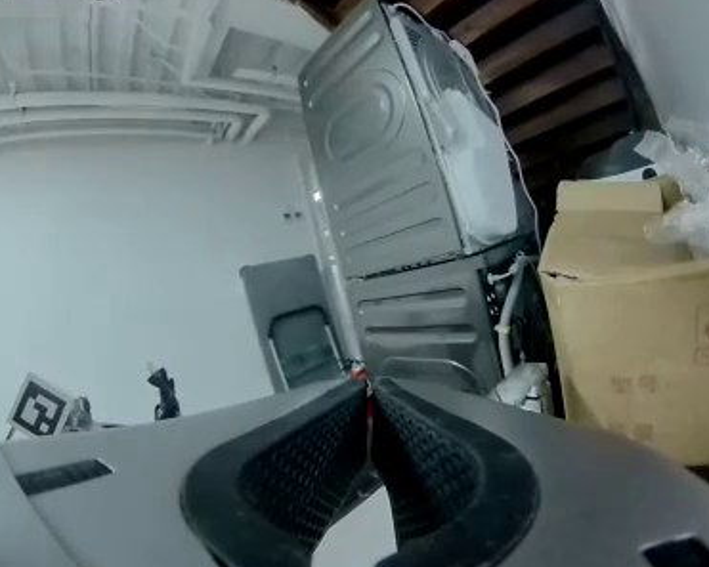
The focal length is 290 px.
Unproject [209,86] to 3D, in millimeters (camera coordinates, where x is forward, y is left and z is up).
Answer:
(1519, 977, 1231)

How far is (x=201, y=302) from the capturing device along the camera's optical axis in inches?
78.25

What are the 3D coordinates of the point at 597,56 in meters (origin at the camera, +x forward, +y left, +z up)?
(0.971, -1.342, 1.208)

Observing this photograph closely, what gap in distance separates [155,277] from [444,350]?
6.411ft

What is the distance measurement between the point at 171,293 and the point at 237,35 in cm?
179.7

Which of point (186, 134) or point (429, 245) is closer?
point (429, 245)

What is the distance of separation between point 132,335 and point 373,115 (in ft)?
6.593

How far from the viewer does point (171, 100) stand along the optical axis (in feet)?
4.921

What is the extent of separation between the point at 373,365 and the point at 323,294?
4.780 ft

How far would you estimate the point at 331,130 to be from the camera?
87.9 cm

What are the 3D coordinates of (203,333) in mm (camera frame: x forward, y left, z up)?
(1966, 1059, -370)

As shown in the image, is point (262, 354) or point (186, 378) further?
point (262, 354)

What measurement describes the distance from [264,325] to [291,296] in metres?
0.298

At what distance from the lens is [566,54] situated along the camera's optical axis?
106.6 centimetres

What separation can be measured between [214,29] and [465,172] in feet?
5.334

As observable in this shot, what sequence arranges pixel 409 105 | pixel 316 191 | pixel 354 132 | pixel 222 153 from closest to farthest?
1. pixel 409 105
2. pixel 354 132
3. pixel 222 153
4. pixel 316 191

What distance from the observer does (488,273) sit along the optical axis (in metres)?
0.637

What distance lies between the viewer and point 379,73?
679 mm

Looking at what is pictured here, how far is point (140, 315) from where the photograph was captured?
176.1 centimetres

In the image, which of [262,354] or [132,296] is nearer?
[132,296]

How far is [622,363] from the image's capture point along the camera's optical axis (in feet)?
0.807

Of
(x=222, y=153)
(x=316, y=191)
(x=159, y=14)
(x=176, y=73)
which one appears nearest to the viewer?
(x=159, y=14)

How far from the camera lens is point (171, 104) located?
4.952ft
